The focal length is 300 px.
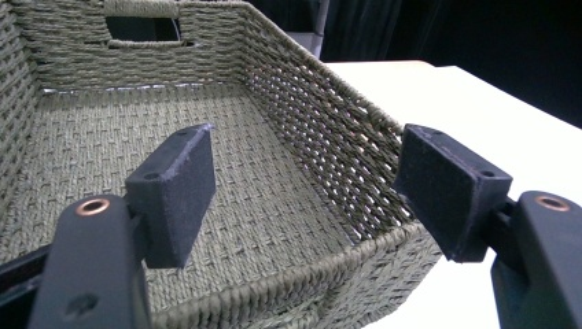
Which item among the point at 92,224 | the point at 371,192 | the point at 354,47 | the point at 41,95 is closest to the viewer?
the point at 92,224

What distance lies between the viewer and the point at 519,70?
1.072m

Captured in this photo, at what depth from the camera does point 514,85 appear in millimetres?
1092

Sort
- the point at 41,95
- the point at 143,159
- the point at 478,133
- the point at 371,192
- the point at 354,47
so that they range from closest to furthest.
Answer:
the point at 371,192 < the point at 143,159 < the point at 41,95 < the point at 478,133 < the point at 354,47

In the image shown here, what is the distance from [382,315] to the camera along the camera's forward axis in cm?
21.0

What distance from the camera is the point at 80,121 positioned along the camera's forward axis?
0.330m

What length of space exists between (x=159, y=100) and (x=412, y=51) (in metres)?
1.454

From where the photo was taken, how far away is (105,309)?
4.6cm

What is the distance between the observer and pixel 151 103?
379 mm

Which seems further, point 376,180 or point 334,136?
point 334,136

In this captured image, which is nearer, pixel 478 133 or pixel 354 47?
pixel 478 133

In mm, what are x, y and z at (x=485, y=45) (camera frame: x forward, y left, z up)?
(1196, -794, 481)

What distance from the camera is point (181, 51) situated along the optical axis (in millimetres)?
390

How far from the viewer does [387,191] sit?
0.690 feet

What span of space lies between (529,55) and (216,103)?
1.184m

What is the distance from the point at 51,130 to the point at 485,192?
38.4 cm

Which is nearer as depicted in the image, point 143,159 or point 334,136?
point 334,136

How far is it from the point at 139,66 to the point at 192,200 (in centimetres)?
36.1

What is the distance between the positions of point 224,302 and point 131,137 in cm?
28.1

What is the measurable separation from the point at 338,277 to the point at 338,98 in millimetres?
161

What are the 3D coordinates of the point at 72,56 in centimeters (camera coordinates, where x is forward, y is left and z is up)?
(34.3, 25.4, 12.5)

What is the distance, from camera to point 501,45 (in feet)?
3.731

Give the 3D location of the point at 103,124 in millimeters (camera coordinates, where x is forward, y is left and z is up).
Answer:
(333, 210, 45)
